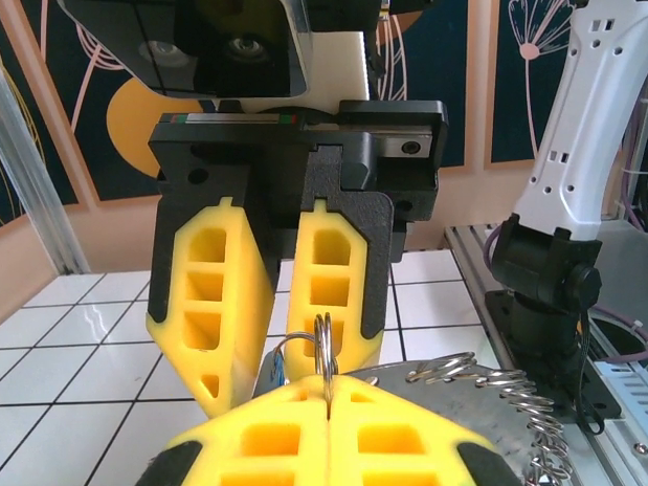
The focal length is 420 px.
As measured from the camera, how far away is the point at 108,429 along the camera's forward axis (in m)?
0.422

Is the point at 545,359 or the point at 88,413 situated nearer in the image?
the point at 545,359

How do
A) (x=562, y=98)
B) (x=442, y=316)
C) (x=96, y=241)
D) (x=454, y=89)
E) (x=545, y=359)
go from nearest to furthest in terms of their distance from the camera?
(x=562, y=98) → (x=545, y=359) → (x=442, y=316) → (x=454, y=89) → (x=96, y=241)

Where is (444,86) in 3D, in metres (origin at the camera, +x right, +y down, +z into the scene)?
(0.185, -0.241, 0.636)

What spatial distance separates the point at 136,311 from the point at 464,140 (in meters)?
0.576

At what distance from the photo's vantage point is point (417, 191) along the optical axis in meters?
0.143

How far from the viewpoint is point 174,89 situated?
0.360ft

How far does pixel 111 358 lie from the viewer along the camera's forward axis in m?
0.524

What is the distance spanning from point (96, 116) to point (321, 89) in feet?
2.322

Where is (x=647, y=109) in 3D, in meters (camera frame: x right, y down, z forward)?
(0.478, -0.197, 0.607)

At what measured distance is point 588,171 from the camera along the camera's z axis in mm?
342

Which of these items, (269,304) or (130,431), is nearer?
(269,304)

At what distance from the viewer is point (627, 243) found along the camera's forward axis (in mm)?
622

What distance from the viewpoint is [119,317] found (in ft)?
1.978

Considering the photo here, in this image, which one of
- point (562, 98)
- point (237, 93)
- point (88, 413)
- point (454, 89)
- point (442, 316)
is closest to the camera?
point (237, 93)

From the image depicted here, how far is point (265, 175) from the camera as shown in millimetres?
135

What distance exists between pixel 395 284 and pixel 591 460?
0.310 meters

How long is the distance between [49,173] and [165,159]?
0.771 m

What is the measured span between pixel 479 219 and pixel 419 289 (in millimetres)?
232

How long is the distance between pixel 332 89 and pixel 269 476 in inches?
4.17

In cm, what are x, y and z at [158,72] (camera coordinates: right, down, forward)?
(-4.1, -4.2, 10.3)

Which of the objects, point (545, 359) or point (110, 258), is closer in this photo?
point (545, 359)

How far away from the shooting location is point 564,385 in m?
0.388
